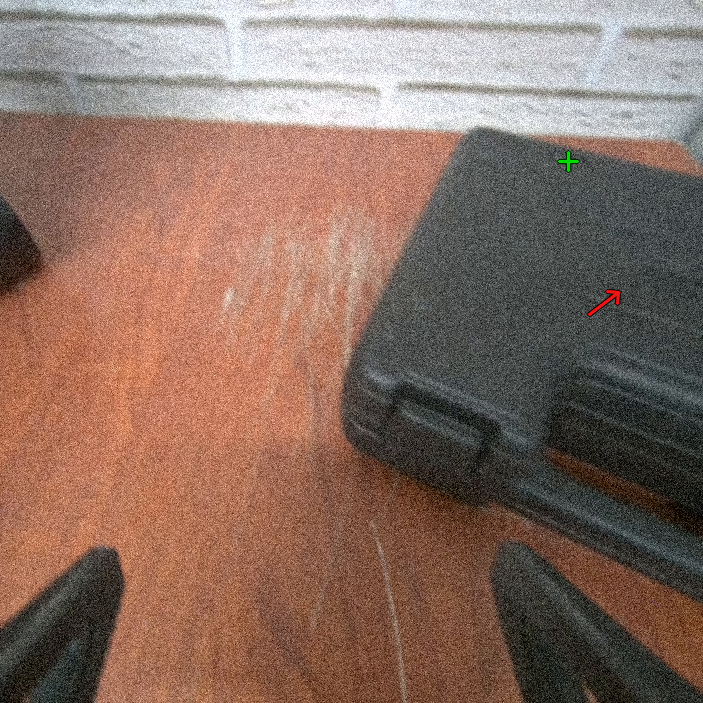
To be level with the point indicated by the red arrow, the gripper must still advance 0.087 m.
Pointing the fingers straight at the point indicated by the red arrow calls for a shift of 0.120 m to the right and 0.036 m up.
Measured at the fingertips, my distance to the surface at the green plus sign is 0.222 m.
